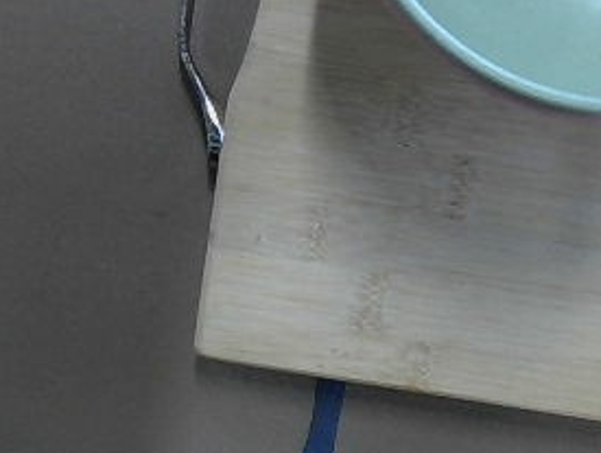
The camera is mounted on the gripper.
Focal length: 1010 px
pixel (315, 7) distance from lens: 0.303 meters
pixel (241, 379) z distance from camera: 0.320 meters
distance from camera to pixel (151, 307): 0.320 meters
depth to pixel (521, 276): 0.305 meters
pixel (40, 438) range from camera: 0.321 meters
